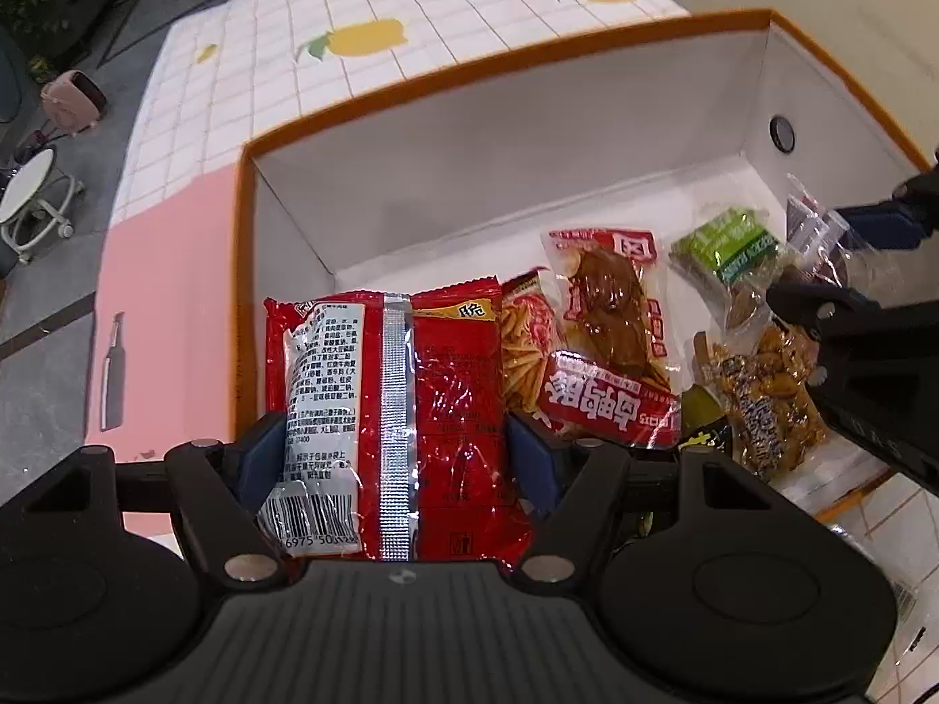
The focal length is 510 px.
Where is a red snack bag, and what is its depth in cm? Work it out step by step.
Location: (385, 385)
Edge pixels: (287, 440), (501, 420)
Size in the image = √((501 - 287)² + (440 - 420)²) = 215 px
Actual size ≈ 6.0 cm
Distance = focal length · actual size / size in the image = 510 · 6.0 / 215 = 14.2 cm
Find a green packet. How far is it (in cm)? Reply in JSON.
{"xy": [728, 247], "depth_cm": 20.2}
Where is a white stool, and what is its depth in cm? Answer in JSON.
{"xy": [20, 201], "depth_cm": 105.8}
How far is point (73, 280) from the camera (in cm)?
107.1
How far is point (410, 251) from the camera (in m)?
0.301
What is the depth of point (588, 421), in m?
0.191
